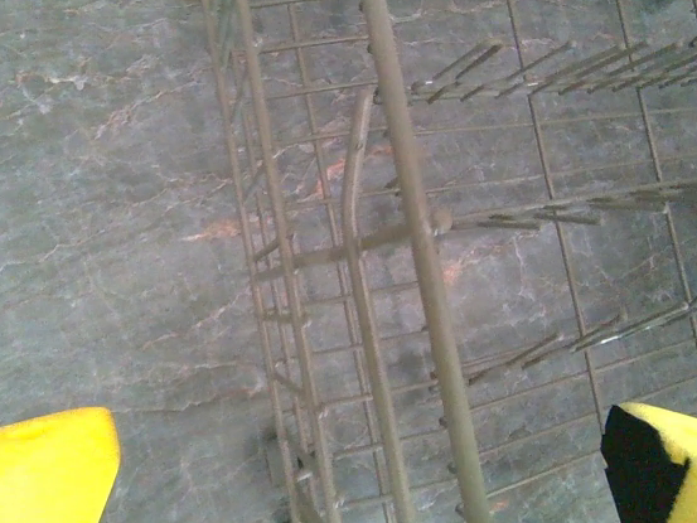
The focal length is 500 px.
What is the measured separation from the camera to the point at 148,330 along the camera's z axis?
0.972 feet

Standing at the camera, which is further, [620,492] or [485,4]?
[485,4]

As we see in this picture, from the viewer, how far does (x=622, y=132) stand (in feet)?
1.41

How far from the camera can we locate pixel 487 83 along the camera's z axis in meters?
0.39

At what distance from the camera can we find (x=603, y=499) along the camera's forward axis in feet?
1.25

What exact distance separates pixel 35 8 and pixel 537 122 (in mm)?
362

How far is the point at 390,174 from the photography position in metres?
0.36

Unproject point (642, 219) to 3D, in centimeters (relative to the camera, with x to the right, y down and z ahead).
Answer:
(25.6, -3.6, 42.6)

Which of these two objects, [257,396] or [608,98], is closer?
[257,396]

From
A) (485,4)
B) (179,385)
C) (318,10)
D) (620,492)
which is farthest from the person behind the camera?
(485,4)

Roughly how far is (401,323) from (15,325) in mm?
233

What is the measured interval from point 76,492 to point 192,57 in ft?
0.98

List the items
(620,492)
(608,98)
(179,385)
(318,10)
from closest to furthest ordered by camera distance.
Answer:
(620,492) < (179,385) < (318,10) < (608,98)

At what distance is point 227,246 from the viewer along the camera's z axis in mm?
316

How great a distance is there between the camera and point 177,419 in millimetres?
296

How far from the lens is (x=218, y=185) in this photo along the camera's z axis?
1.043 feet

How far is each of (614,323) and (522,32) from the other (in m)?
0.25

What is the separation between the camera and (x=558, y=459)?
0.37m

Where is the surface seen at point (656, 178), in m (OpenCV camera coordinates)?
(0.276, -0.075, 0.437)

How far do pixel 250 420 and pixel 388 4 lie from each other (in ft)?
1.03

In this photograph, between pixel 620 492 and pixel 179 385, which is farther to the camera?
pixel 179 385

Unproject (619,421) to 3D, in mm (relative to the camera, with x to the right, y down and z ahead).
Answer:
(48, 29, 88)

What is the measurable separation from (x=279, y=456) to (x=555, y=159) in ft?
1.02
